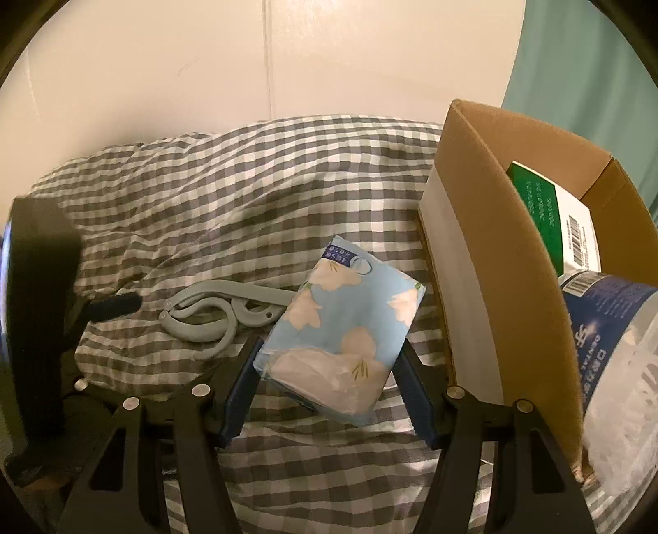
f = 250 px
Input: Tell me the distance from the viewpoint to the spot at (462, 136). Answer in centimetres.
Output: 10.1
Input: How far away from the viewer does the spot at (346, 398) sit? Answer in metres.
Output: 0.085
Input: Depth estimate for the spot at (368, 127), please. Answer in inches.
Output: 9.3
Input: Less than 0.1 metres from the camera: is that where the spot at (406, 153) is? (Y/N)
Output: N
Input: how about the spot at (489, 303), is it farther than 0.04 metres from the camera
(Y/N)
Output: Y
